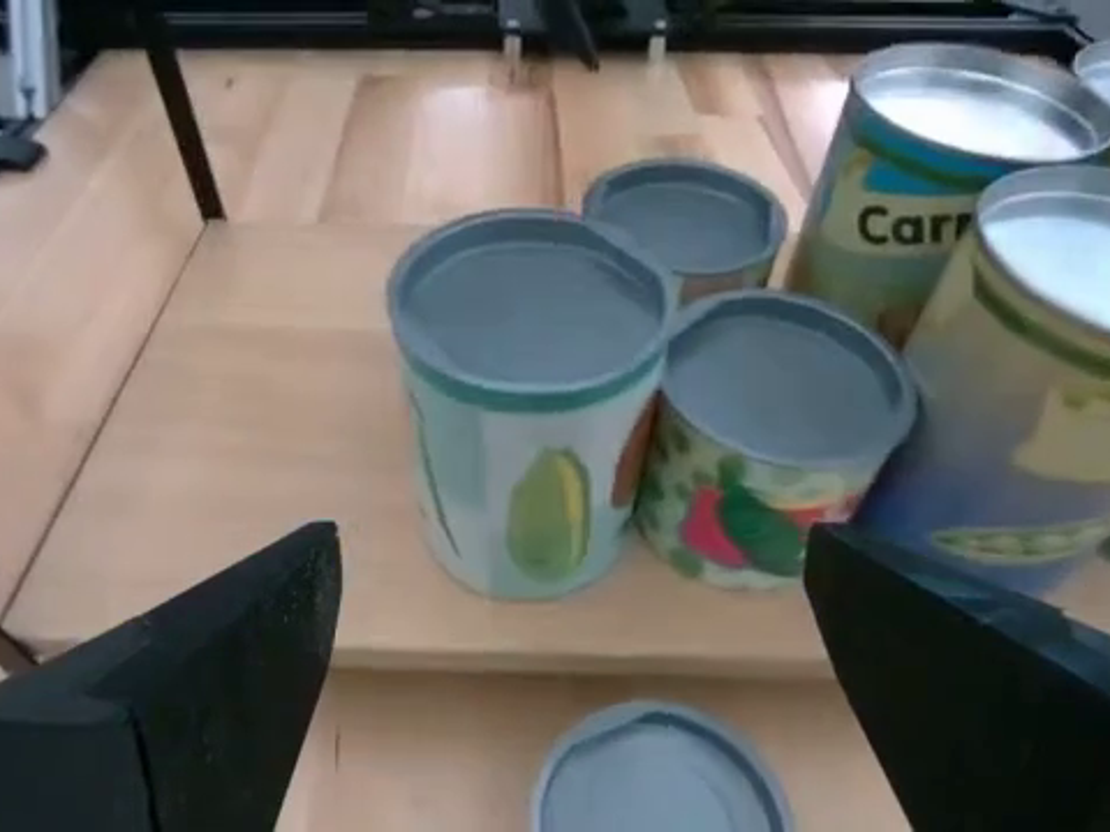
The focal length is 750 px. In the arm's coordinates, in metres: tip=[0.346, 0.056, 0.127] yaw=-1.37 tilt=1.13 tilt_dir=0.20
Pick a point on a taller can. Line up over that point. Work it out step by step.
Taller can: pixel (965, 114)
Going straight down, the gripper lands at: (554, 802)
Error right in the picture ≈ 0.112 m
Error up in the picture ≈ 0.138 m
Picture right, in the arm's axes = (cos(yaw), sin(yaw)) = (cos(-1.37), sin(-1.37)) = (0.199, -0.980)
Picture up, in the arm's axes = (-sin(yaw), cos(yaw)) = (0.980, 0.199)
Move = error right × picture right + error up × picture up = 0.112 × (0.199, -0.980) + 0.138 × (0.980, 0.199) = (0.158, -0.082) m
Goal = tip + move = (0.346, 0.056) + (0.158, -0.082) = (0.504, -0.026) m
Distance to move = √(0.158² + (-0.082)²) = 0.178 m
Lined up before the move (within 0.02 m)? 0.178 ≥ 0.02, so no
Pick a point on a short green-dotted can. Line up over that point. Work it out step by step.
Short green-dotted can: pixel (789, 396)
Going straight down, the gripper lands at: (554, 802)
Error right in the picture ≈ 0.060 m
Error up in the picture ≈ 0.075 m
Picture right, in the arm's axes = (cos(yaw), sin(yaw)) = (cos(-1.37), sin(-1.37)) = (0.199, -0.980)
Picture up, in the arm's axes = (-sin(yaw), cos(yaw)) = (0.980, 0.199)
Move = error right × picture right + error up × picture up = 0.060 × (0.199, -0.980) + 0.075 × (0.980, 0.199) = (0.085, -0.044) m
Goal = tip + move = (0.346, 0.056) + (0.085, -0.044) = (0.431, 0.012) m
Distance to move = √(0.085² + (-0.044)²) = 0.096 m
Lined up before the move (within 0.02 m)? 0.096 ≥ 0.02, so no
